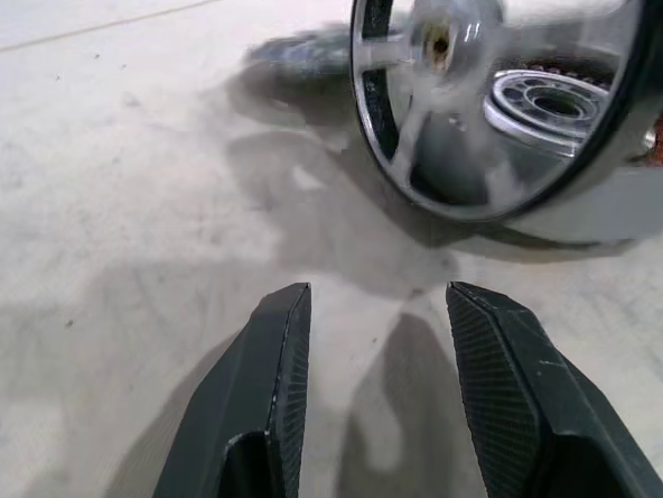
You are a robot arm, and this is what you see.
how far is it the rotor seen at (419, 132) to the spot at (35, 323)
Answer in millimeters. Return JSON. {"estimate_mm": 101}
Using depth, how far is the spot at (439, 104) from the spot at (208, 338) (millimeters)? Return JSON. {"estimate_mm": 75}
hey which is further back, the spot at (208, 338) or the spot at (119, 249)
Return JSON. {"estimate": "spot at (119, 249)"}
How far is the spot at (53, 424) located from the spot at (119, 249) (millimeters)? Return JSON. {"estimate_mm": 47}
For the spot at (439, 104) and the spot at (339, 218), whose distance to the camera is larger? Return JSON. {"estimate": "spot at (339, 218)"}
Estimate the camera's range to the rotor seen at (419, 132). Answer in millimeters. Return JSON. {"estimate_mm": 112}
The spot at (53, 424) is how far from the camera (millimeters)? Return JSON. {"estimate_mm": 83}
